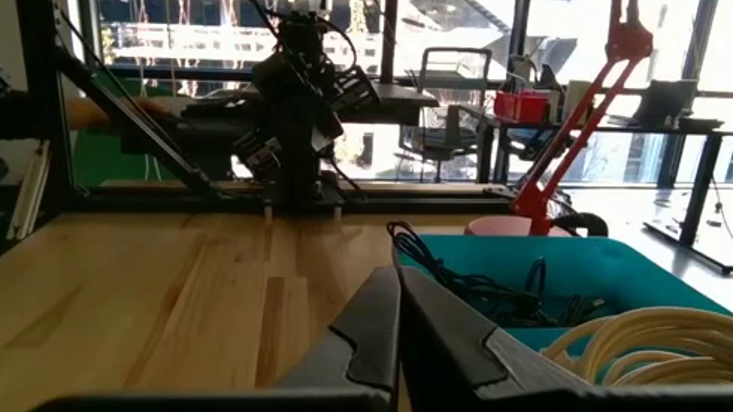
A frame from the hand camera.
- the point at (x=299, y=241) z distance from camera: 66.4 centimetres
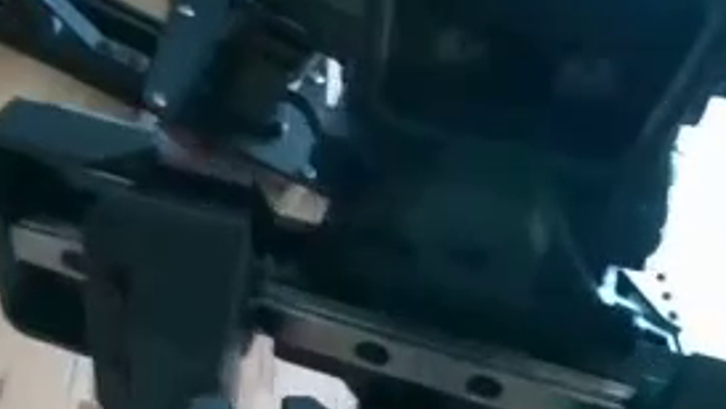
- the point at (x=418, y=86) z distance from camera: 14.9 centimetres
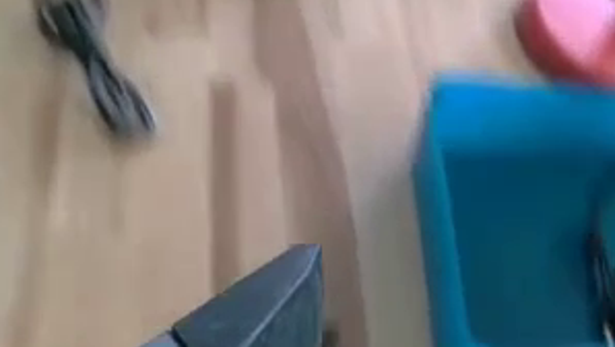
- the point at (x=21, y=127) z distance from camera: 44.1 centimetres
